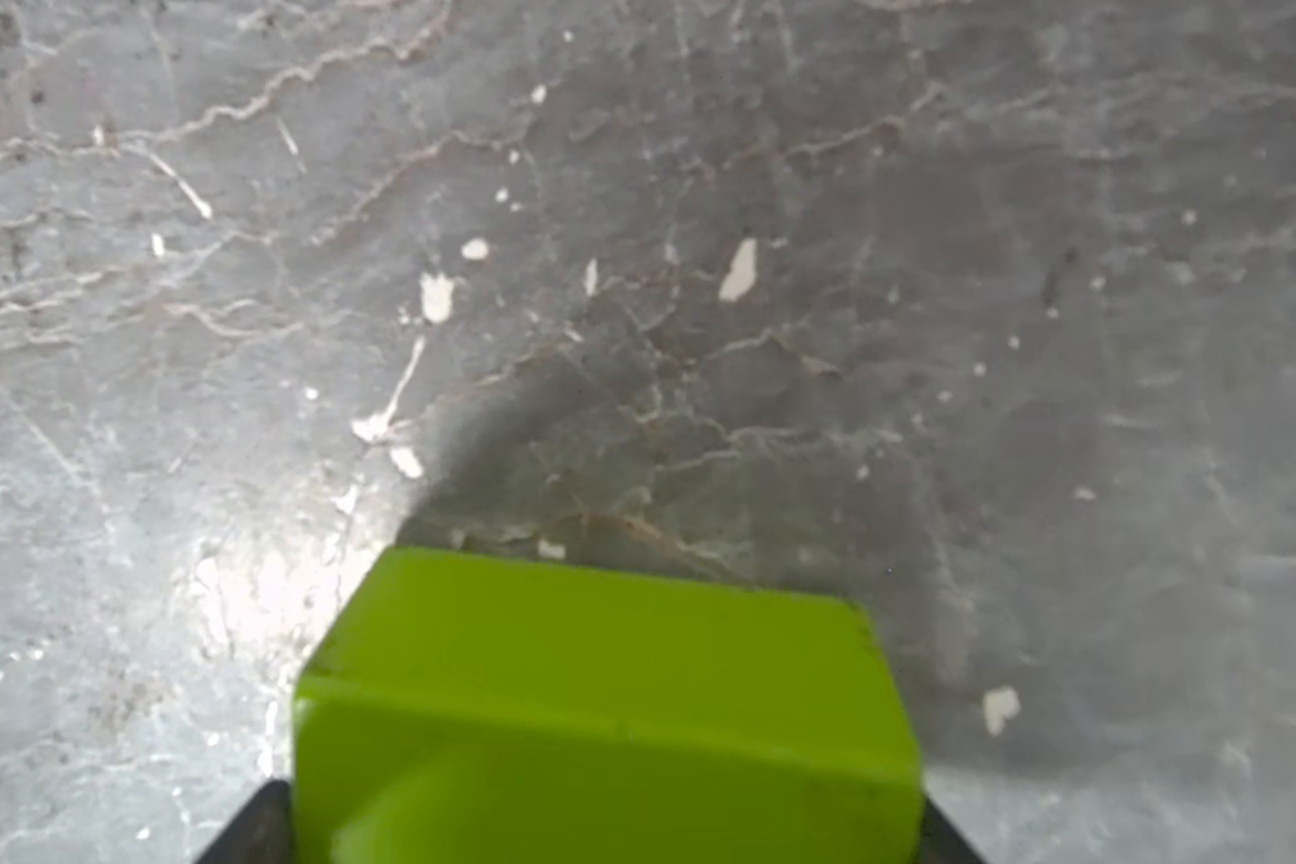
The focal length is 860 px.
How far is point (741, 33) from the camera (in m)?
0.10
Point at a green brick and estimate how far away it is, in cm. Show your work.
Location: (610, 778)
Endpoints: (296, 728), (917, 823)
Apparent size = √((917 − 296)² + (823 − 728)²) = 628 px
Real size ≈ 6.0 cm
Depth = focal length × real size ÷ apparent size = 860 × 6.0 ÷ 628 = 8.2 cm
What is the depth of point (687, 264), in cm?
10.1
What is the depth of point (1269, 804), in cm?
10.8
